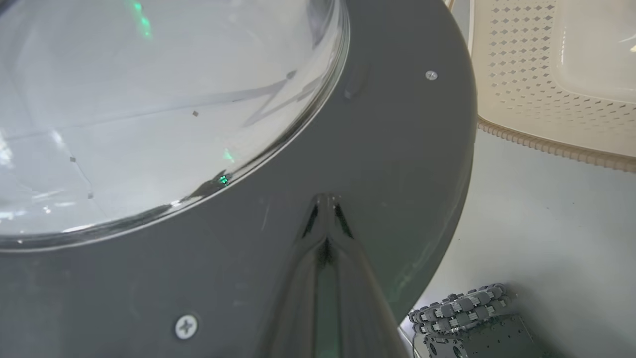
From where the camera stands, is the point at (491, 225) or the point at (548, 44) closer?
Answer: point at (548, 44)
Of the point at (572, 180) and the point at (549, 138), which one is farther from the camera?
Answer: point at (572, 180)
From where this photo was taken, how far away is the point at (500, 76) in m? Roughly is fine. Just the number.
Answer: 0.26
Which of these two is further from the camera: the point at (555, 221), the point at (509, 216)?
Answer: point at (509, 216)
